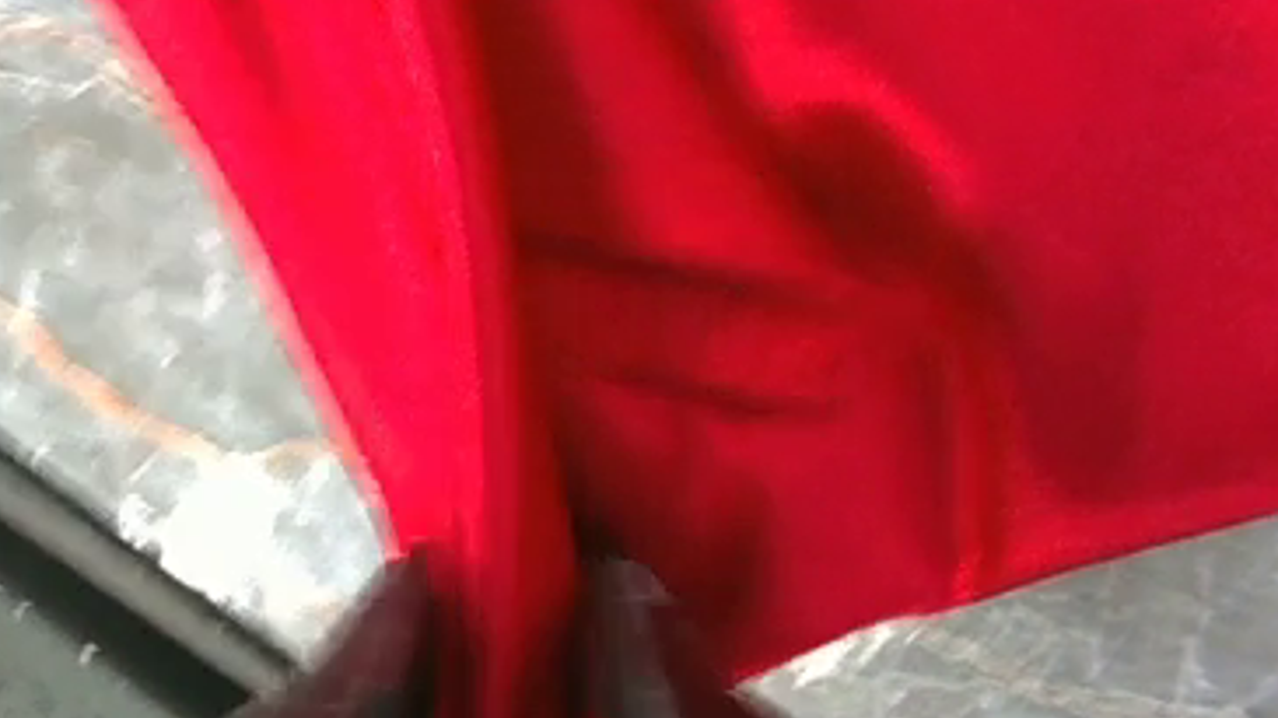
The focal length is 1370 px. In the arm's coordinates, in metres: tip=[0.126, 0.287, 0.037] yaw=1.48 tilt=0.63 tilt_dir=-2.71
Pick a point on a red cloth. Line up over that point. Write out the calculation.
Red cloth: at (884, 82)
Going straight down, the gripper lands at: (515, 590)
Error right in the image ≈ 0.033 m
Error up in the image ≈ 0.053 m
Image right, in the arm's axes = (cos(yaw), sin(yaw)) = (cos(1.48), sin(1.48)) = (0.091, 0.996)
Image up, in the arm's axes = (-sin(yaw), cos(yaw)) = (-0.996, 0.091)
Move = error right * image right + error up * image up = 0.033 * (0.091, 0.996) + 0.053 * (-0.996, 0.091) = (-0.050, 0.038) m
Target = tip + move = (0.126, 0.287) + (-0.050, 0.038) = (0.076, 0.325) m
Distance to move = sqrt((-0.050)^2 + 0.038^2) = 0.063 m
Lined up before the move (within 0.02 m)? 0.063 >= 0.02, so no
